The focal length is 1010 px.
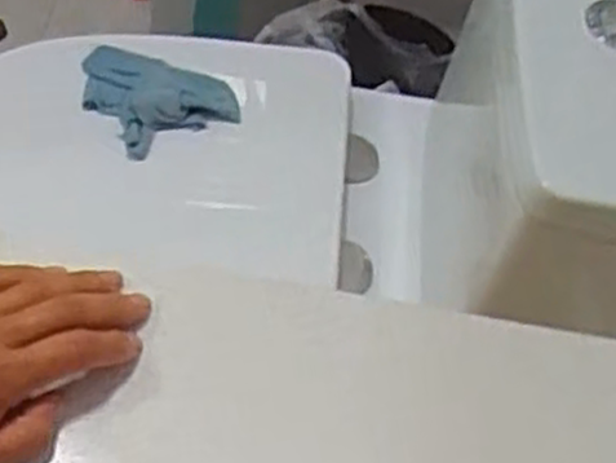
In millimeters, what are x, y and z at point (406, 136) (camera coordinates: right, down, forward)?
(109, -109, 1165)

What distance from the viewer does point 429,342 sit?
526 millimetres

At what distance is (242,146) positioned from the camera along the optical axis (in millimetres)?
1154

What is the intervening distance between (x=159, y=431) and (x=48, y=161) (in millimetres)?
719

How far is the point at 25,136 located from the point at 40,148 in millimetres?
23

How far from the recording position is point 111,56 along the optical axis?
41.23 inches

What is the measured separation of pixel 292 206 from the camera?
1170mm

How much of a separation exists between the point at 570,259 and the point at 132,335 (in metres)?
0.391

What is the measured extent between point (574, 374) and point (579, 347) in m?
0.017

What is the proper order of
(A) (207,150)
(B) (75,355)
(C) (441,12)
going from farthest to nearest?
(C) (441,12) → (A) (207,150) → (B) (75,355)

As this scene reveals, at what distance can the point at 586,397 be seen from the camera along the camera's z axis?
52.0cm

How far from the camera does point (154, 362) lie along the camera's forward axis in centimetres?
48.3

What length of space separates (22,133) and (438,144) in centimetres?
46.6

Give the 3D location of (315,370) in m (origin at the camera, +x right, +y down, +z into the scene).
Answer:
(0.003, 0.068, 0.506)

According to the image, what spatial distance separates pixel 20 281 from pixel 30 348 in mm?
42

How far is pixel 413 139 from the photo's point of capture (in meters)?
1.164

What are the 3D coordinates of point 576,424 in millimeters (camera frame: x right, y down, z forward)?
(127, 92, 514)

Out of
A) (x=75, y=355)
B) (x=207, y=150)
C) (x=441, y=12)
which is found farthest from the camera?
(x=441, y=12)

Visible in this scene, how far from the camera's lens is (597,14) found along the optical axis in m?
0.850

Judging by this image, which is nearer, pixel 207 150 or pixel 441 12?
pixel 207 150

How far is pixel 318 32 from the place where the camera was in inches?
55.80

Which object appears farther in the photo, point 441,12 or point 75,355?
point 441,12
